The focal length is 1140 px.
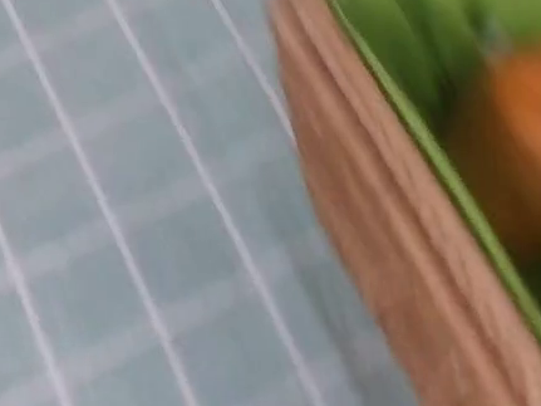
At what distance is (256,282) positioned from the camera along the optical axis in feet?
1.521

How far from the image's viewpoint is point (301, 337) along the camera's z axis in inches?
17.60

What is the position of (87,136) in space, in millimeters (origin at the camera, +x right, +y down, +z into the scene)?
(-78, -29, 516)

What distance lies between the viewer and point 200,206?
48.7 centimetres

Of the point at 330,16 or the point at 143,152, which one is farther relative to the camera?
the point at 143,152

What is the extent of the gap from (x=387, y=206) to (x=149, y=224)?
18.3 centimetres

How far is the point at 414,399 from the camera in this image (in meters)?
0.424

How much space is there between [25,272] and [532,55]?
0.224 metres

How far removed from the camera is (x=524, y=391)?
0.284 meters

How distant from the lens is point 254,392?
1.441 ft

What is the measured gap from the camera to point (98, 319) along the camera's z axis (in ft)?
1.534

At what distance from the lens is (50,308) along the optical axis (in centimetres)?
47.4

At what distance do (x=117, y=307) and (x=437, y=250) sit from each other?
19.4cm

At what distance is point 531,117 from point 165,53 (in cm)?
20.6

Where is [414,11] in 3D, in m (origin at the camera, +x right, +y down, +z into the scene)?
(0.051, -0.068, 0.403)

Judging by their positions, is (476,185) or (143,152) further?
(143,152)

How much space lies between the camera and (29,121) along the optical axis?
0.526 m

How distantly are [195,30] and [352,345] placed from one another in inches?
6.95

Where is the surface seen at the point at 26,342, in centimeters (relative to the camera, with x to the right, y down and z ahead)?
(-9.3, 5.5, 46.8)

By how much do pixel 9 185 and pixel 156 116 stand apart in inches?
2.64
